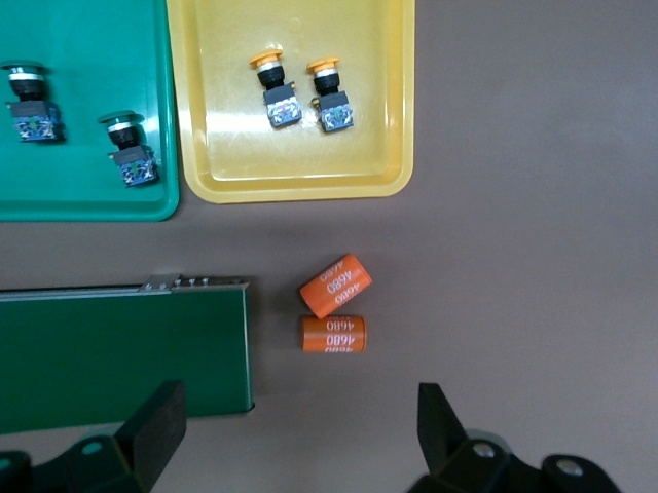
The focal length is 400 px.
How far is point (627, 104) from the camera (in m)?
0.530
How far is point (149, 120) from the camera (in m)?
0.448
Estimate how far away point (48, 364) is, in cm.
41.6
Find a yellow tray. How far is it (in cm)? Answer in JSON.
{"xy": [239, 159], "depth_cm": 47.2}
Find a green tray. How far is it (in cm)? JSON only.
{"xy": [104, 50], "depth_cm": 42.8}
